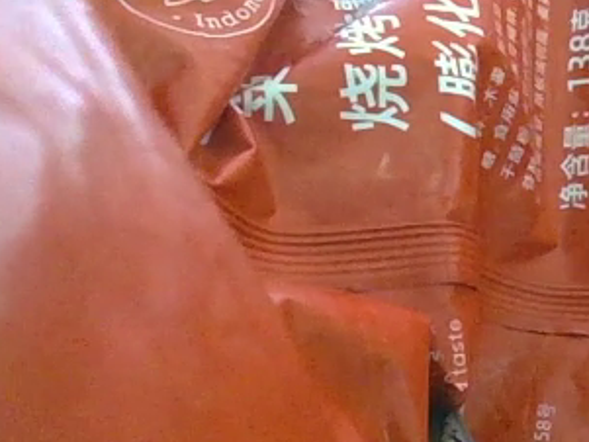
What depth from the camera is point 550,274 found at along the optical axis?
164mm

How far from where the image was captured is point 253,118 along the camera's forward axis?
6.22 inches

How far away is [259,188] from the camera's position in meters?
0.15

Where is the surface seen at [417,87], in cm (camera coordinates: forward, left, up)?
(15.5, -2.3, 2.4)

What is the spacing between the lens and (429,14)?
16.4 centimetres

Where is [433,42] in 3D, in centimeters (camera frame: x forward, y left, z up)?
(16.0, -2.6, 3.4)

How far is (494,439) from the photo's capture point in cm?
15.0

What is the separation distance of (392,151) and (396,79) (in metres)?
0.01

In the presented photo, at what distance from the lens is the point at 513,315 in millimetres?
161

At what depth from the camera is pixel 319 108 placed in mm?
156

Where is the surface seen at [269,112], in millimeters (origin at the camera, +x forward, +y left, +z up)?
(158, 4, 19)

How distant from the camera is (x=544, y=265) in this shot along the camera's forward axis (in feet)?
0.54

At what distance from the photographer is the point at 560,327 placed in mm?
158
